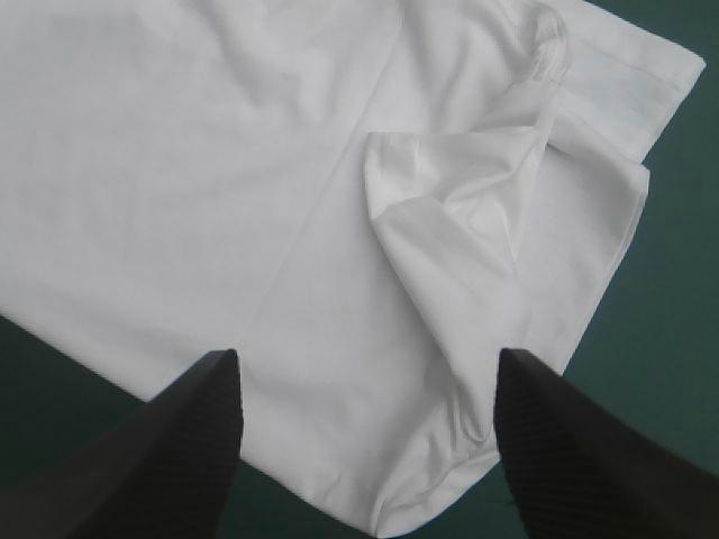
What's the distance from my viewpoint to the T-shirt at [367, 195] (metres)? No need to be exact.
0.31
Can you confirm the jaws are lined up with the T-shirt at [367, 195] to within 0.023 metres? Answer yes or no.
Yes
